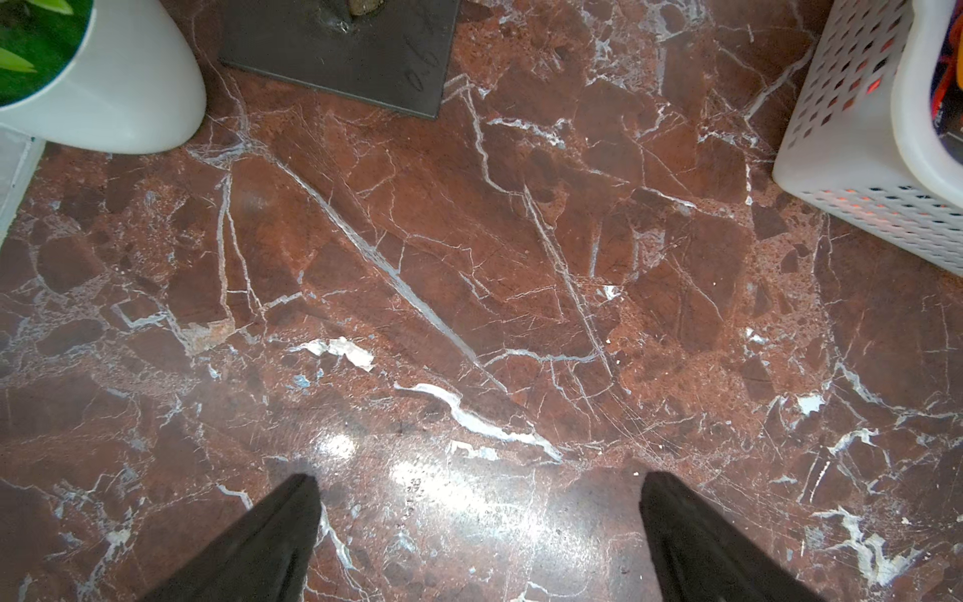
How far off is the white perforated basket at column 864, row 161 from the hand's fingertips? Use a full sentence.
The white perforated basket lies roughly 0.243 m from the fingertips.
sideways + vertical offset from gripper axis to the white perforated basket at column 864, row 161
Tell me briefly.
You'd move 0.198 m to the right and 0.069 m up.
